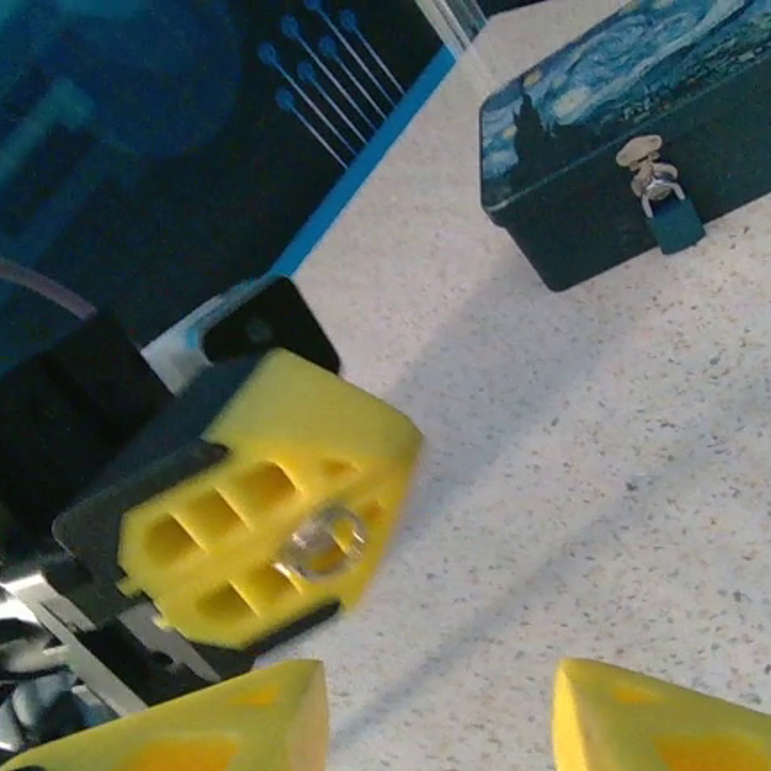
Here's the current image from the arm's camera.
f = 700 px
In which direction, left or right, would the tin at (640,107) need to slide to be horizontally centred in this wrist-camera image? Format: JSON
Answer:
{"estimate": "left"}
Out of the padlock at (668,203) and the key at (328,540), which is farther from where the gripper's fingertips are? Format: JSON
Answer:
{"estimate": "padlock"}
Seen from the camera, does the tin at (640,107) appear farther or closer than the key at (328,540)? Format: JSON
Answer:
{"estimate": "farther"}
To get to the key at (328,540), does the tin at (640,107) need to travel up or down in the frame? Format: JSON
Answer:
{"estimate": "down"}
